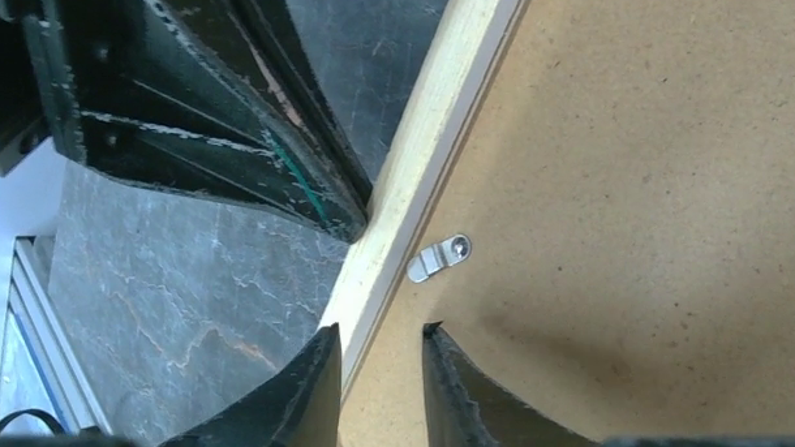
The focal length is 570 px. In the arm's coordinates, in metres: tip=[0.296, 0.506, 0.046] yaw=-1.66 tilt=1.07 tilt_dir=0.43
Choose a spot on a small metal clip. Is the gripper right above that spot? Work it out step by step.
Small metal clip: at (448, 252)
Going straight down, the gripper lands at: (434, 329)
Error right in the picture ≈ 0.006 m
Error up in the picture ≈ 0.023 m
Picture right, in the arm's axes = (cos(yaw), sin(yaw)) = (cos(-1.66), sin(-1.66)) = (-0.089, -0.996)
Picture up, in the arm's axes = (-sin(yaw), cos(yaw)) = (0.996, -0.089)
Move = error right · picture right + error up · picture up = 0.006 · (-0.089, -0.996) + 0.023 · (0.996, -0.089) = (0.022, -0.008) m
New position = tip + move = (0.296, 0.506) + (0.022, -0.008) = (0.318, 0.498) m
Distance to move = √(0.022² + (-0.008)²) = 0.023 m
Lined up (within 0.02 m)? 0.023 ≥ 0.02, so no
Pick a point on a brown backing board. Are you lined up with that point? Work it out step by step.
Brown backing board: at (691, 197)
Going straight down, the gripper lands at: (434, 329)
Error right in the picture ≈ 0.069 m
Error up in the picture ≈ 0.034 m
Picture right, in the arm's axes = (cos(yaw), sin(yaw)) = (cos(-1.66), sin(-1.66)) = (-0.089, -0.996)
Picture up, in the arm's axes = (-sin(yaw), cos(yaw)) = (0.996, -0.089)
Move = error right · picture right + error up · picture up = 0.069 · (-0.089, -0.996) + 0.034 · (0.996, -0.089) = (0.028, -0.072) m
New position = tip + move = (0.296, 0.506) + (0.028, -0.072) = (0.324, 0.434) m
Distance to move = √(0.028² + (-0.072)²) = 0.077 m
Lined up (within 0.02 m)? 0.077 ≥ 0.02, so no
